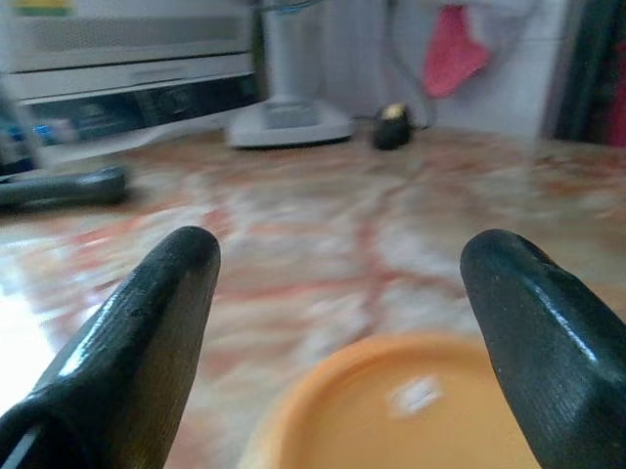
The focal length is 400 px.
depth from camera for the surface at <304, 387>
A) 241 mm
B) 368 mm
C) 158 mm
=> C
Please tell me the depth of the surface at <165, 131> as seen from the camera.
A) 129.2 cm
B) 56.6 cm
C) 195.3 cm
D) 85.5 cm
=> D
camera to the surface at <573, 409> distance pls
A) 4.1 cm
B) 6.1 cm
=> B
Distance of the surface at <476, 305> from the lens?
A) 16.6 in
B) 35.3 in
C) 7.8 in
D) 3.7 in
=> D
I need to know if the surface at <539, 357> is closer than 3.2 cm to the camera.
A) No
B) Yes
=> A
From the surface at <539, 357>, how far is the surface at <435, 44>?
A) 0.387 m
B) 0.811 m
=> B
